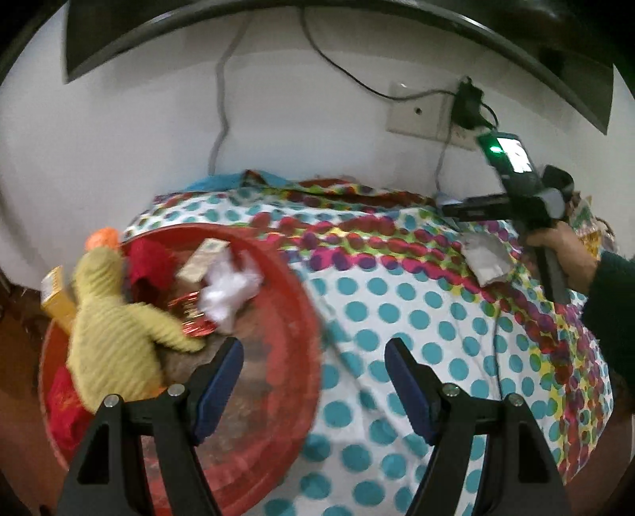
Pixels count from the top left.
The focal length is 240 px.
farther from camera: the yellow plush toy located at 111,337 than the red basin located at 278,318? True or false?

false

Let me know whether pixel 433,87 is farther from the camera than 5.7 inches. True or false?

true

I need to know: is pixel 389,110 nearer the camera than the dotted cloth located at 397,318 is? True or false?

false

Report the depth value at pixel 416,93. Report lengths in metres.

0.268

